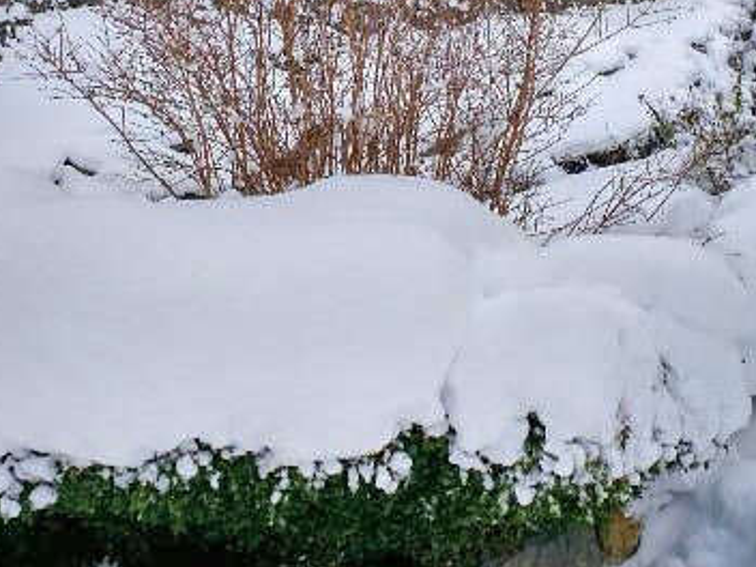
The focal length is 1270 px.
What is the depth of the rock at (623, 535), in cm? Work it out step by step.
Edges: (620, 510), (620, 565)
Real span ≈ 22.9 cm
Span in the image = 565 - 510 = 55 px
Depth = focal length * real span / span in the image = 1270 * 22.9 / 55 = 528.8 cm
